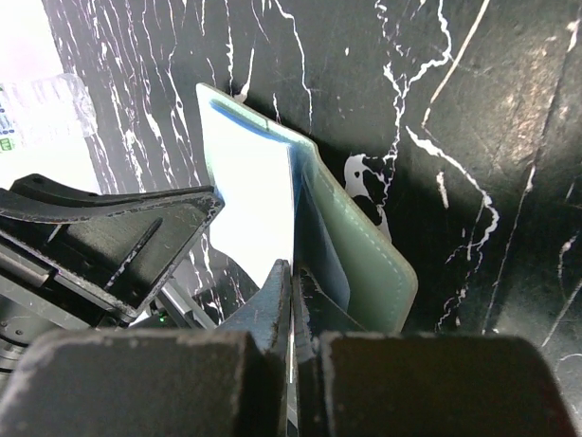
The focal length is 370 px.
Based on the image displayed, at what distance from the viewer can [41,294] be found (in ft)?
0.641

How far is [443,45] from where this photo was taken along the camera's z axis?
3.80 inches

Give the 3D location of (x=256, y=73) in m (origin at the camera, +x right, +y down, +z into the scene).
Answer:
(-0.015, -0.064, 0.165)

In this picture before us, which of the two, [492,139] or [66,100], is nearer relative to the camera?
[492,139]

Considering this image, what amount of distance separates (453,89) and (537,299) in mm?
61

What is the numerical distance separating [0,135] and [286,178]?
0.391 meters

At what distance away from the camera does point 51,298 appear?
19.8 cm

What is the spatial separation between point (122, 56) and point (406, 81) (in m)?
0.271

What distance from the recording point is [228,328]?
0.271 ft

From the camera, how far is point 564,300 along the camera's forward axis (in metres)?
0.093

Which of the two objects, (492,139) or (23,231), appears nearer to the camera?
(492,139)

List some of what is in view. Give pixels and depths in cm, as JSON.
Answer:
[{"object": "green cover", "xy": [365, 262], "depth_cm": 13.7}]

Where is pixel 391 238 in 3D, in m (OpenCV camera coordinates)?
(0.036, 0.007, 0.133)

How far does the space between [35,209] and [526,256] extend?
8.51 inches

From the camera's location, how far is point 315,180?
0.148 metres

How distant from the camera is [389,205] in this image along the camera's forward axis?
0.129 meters

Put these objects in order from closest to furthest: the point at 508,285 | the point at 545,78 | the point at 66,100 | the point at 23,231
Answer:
the point at 545,78 → the point at 508,285 → the point at 23,231 → the point at 66,100

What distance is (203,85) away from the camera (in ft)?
0.664
